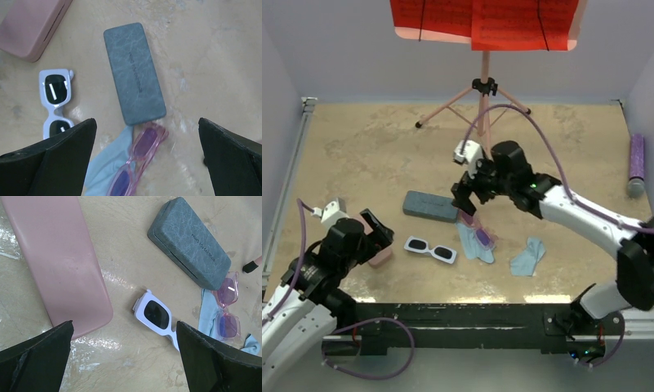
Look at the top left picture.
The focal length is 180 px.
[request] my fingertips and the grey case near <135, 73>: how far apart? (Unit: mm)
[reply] Approximately 144 millimetres.
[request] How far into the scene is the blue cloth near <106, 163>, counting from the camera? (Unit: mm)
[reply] The depth is 284 millimetres.
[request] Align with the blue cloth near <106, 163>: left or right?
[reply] For the blue cloth near <106, 163>, it's left.
